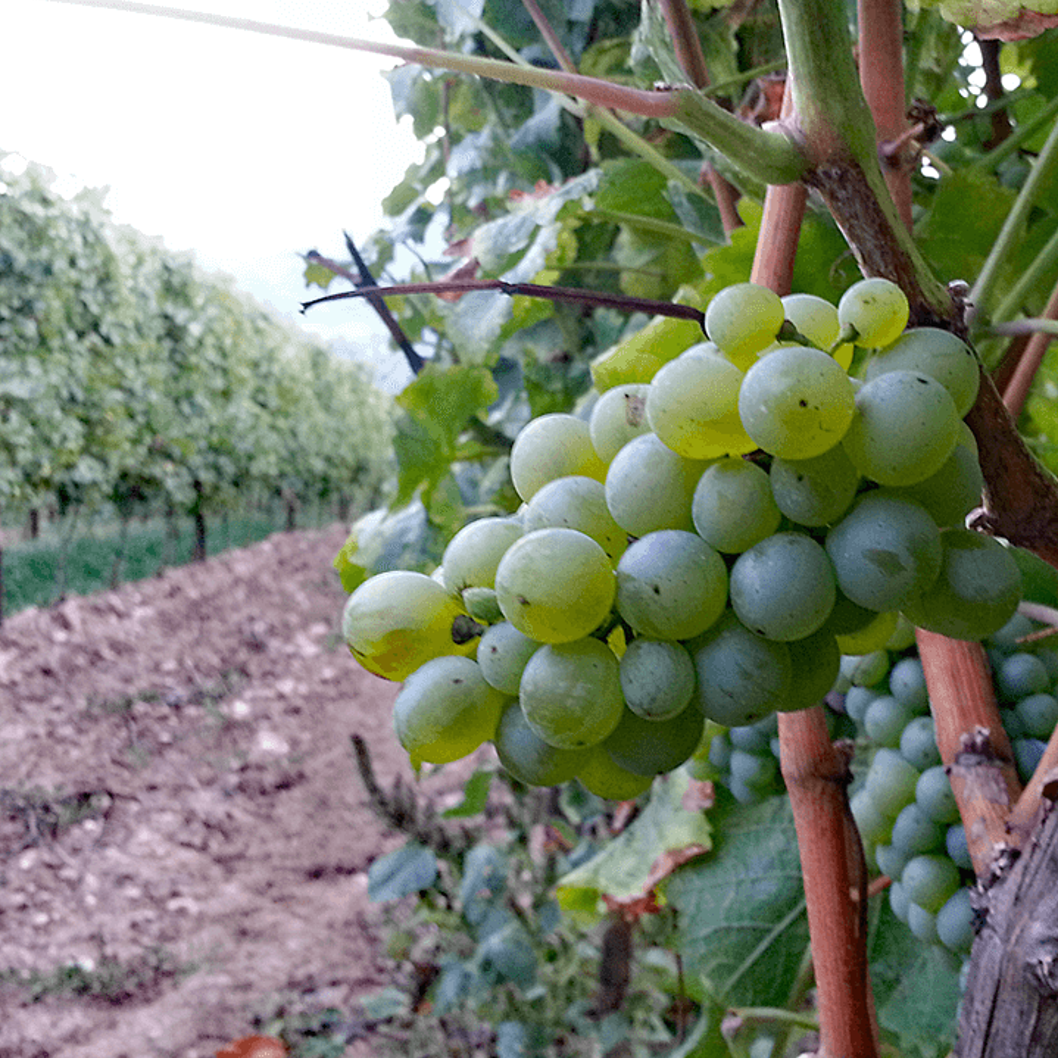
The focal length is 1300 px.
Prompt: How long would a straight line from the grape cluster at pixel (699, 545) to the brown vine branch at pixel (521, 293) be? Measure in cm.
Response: 3.5 cm

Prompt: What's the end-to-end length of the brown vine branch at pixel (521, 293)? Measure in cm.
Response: 4.4 cm

